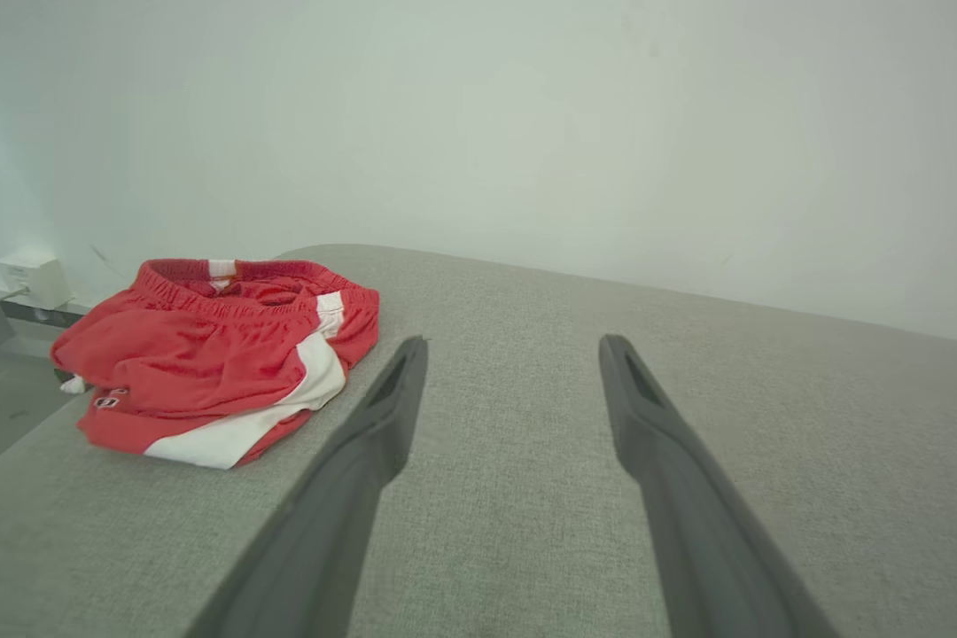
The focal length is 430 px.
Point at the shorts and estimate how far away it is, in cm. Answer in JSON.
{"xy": [215, 362], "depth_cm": 26.5}
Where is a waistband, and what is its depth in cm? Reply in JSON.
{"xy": [233, 269], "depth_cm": 35.7}
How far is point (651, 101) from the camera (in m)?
0.535
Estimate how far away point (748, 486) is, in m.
0.249
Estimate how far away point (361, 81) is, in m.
0.551
